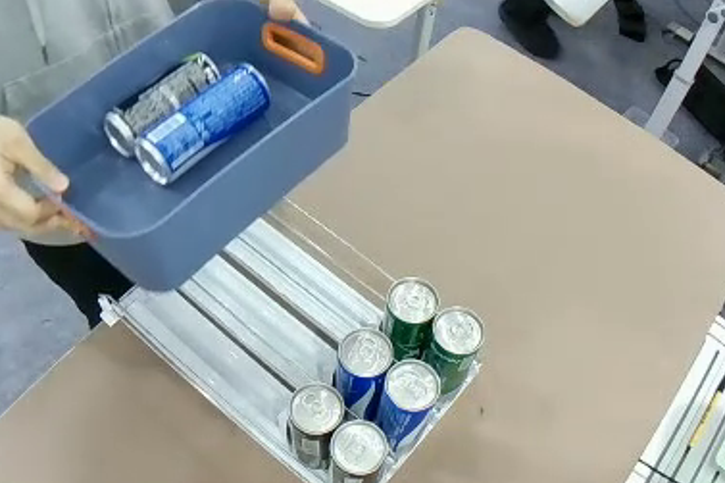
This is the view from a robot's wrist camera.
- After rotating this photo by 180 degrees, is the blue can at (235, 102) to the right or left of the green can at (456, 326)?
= right
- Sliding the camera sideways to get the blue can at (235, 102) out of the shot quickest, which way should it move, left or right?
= right
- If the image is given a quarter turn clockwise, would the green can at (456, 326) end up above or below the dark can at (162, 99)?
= below
